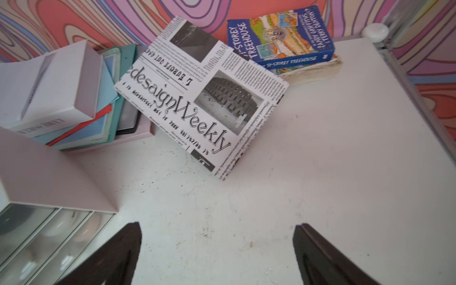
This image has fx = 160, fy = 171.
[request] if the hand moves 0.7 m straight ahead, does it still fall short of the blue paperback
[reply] Nope.
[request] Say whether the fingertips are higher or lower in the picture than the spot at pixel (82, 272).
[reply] Higher.
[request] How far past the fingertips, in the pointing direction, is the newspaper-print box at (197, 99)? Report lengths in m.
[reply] 0.212
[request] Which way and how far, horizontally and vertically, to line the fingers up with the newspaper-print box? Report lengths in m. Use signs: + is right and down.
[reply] (-0.041, -0.028)
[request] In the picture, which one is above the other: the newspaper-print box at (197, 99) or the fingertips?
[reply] The newspaper-print box at (197, 99).
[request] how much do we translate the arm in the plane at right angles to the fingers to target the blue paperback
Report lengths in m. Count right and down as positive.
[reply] (0.123, -0.118)
